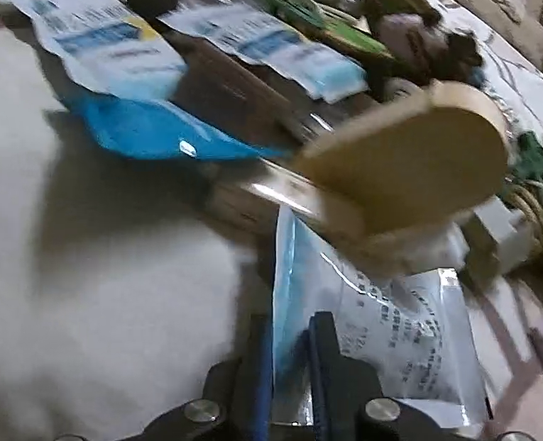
Does the spot at pixel column 198, row 147 lie farther from the camera than the spot at pixel column 508, row 420? -> Nope.
what is the distance from camera to the spot at pixel column 424, row 213 minus the distance to the spot at pixel column 162, row 402
No need to be exact. Spell it out. -> Forty-three millimetres.
How far into the scene is the spot at pixel column 462, row 343, counting from the camera? No need to be exact. Spell it out. -> One hundred fifty-three millimetres.
Please report the distance between the lens and the spot at pixel column 439, row 121. No need to be exact. Spell it out. -> One hundred thirty-three millimetres.
The spot at pixel column 123, row 222 is how far from the camera? No need to be exact. Spell it out. -> One hundred thirty-two millimetres.
